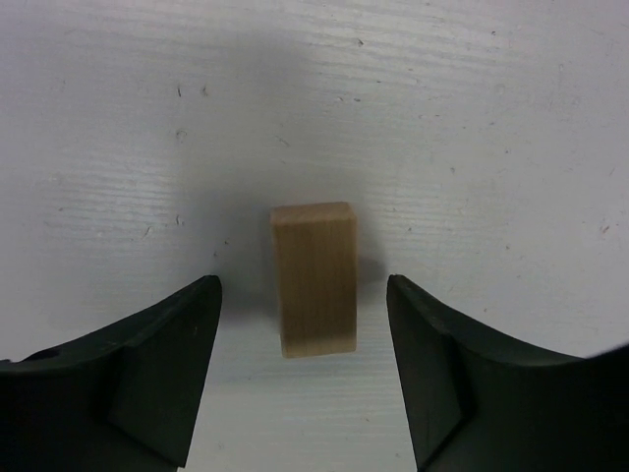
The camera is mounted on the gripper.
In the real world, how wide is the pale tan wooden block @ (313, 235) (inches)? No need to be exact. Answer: 1
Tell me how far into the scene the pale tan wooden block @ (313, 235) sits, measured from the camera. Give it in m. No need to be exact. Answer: 0.13
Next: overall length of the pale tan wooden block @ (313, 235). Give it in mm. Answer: 59
